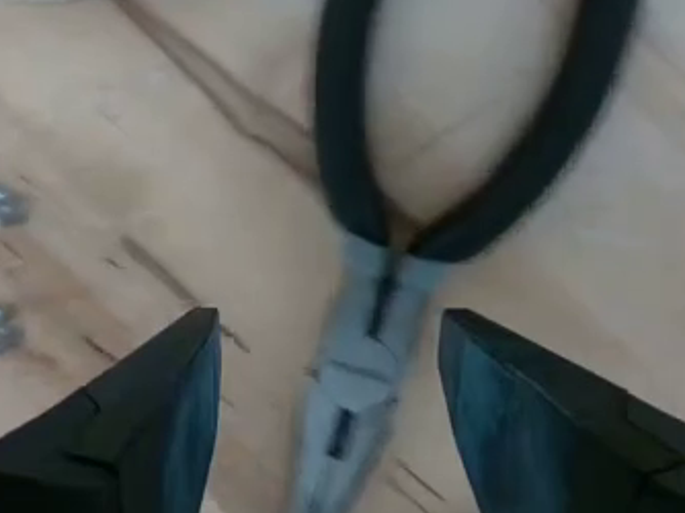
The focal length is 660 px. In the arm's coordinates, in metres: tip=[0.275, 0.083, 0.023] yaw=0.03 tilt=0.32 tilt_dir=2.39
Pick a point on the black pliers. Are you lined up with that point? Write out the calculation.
Black pliers: at (487, 210)
Where the gripper would land: (349, 292)
Gap right in the image ≈ 0.026 m
Gap up in the image ≈ 0.017 m
Image right, in the arm's axes = (cos(yaw), sin(yaw)) = (cos(0.03), sin(0.03)) = (1.000, 0.030)
Image up, in the arm's axes = (-sin(yaw), cos(yaw)) = (-0.030, 1.000)
Move = gap right * image right + gap up * image up = 0.026 * (1.000, 0.030) + 0.017 * (-0.030, 1.000) = (0.025, 0.018) m
New position = tip + move = (0.275, 0.083) + (0.025, 0.018) = (0.300, 0.101) m
Distance to move = sqrt(0.025^2 + 0.018^2) = 0.031 m
Lined up (within 0.02 m)? 0.031 >= 0.02, so no
